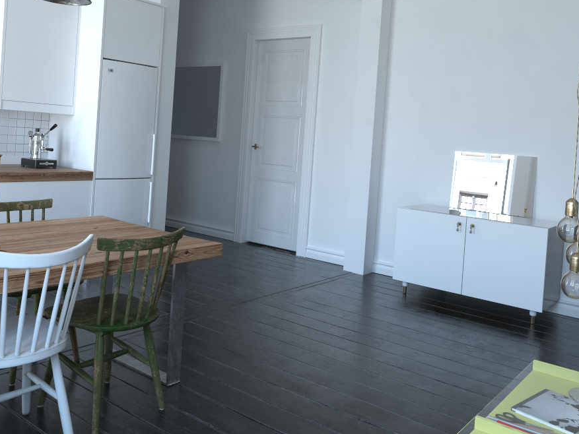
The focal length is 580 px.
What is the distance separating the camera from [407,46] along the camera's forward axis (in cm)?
538

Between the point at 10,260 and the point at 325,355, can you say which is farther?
the point at 325,355

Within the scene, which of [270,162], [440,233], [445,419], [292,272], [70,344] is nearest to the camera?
[445,419]

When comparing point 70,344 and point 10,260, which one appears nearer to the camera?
point 10,260

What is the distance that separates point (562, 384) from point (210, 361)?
6.30 meters

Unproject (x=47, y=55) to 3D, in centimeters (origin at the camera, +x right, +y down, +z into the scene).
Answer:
(-196, -130, 458)

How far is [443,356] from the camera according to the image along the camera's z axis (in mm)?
3674

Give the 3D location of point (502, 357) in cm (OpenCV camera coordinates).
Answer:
(131, 86, 372)

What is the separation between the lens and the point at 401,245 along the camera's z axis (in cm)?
498

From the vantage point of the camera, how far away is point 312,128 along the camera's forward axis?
6080mm

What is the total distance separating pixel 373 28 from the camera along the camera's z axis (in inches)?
211

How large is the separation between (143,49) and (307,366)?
10.1ft

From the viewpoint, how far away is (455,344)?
3902 mm

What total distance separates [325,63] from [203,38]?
1896 millimetres

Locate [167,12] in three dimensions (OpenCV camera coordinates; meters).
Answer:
(-1.12, -1.87, 5.14)

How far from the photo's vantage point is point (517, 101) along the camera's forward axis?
483cm

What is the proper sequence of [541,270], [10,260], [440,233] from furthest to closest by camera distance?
[440,233] > [541,270] > [10,260]

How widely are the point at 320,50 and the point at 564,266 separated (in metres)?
3.10

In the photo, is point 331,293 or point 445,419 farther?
point 331,293

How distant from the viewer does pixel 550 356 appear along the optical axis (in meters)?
3.81

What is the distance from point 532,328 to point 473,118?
5.95 ft

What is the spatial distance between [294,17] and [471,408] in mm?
4512

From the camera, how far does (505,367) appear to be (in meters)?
3.57
